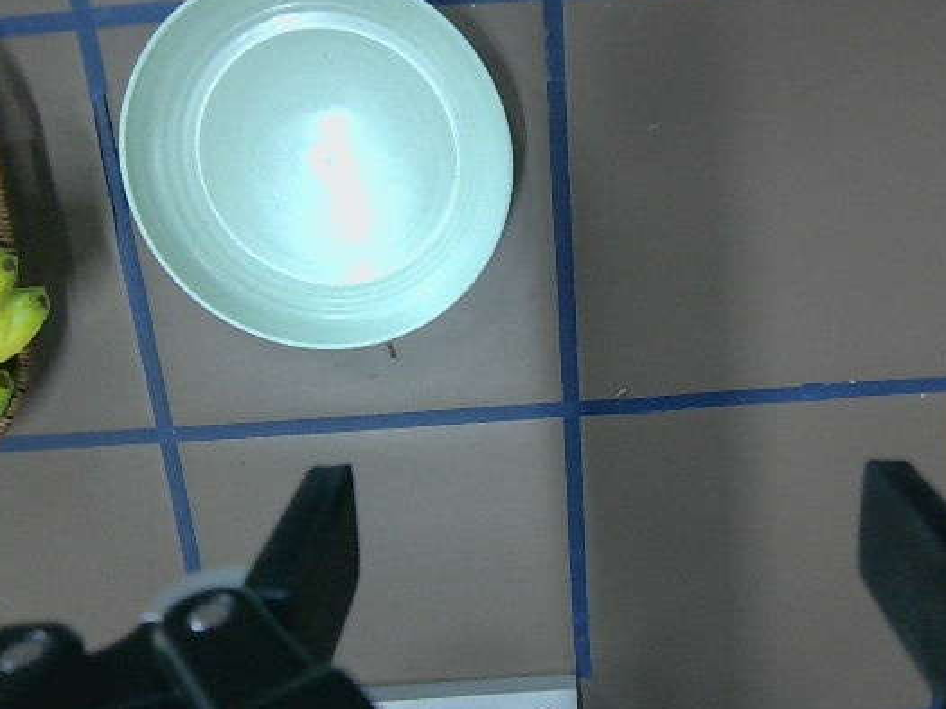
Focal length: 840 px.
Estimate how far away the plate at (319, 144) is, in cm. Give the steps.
Actual span ≈ 19.6 cm
Opposite edges: (121, 155), (511, 155)
Span in the image = 511 - 121 = 390 px
Depth = focal length · actual span / span in the image = 840 · 19.6 / 390 = 42.2 cm
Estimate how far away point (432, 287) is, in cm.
45.5
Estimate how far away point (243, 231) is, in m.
0.452
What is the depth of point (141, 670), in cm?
9.6
